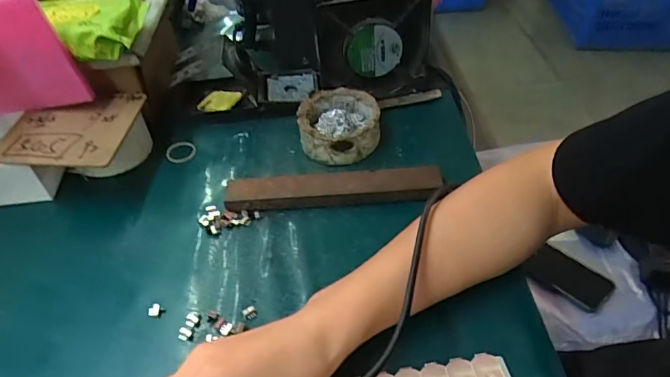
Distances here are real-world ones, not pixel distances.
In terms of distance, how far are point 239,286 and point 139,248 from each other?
109 mm

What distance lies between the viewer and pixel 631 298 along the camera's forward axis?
750 mm

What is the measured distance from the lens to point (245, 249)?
408 mm

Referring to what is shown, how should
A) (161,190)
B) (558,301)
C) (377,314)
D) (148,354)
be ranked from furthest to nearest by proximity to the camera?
(558,301), (161,190), (148,354), (377,314)

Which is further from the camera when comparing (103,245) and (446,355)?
(103,245)

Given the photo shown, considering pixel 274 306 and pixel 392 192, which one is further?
pixel 392 192

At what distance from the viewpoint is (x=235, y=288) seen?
0.38 m

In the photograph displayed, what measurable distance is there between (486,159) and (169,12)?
702 millimetres

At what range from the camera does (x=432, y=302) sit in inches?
12.99

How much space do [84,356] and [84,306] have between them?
0.144 ft

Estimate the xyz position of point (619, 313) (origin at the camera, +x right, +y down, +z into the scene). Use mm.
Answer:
(437, 192, 735)

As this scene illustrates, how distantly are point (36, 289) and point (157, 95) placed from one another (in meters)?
0.24

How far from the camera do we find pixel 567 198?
1.113 ft

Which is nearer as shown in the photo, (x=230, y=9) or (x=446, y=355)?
(x=446, y=355)

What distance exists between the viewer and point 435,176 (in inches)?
17.08

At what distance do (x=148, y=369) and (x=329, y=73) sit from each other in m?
0.34

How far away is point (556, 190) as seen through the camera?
1.128 ft

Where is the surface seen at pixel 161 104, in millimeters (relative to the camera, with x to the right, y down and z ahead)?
(-196, -96, 542)

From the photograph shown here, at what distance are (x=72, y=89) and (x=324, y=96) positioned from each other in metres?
0.25

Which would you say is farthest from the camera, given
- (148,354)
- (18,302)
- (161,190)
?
(161,190)

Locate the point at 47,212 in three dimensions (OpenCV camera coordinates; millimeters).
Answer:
(-276, 23, 458)

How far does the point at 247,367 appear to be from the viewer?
0.25 meters

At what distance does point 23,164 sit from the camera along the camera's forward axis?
43.4cm
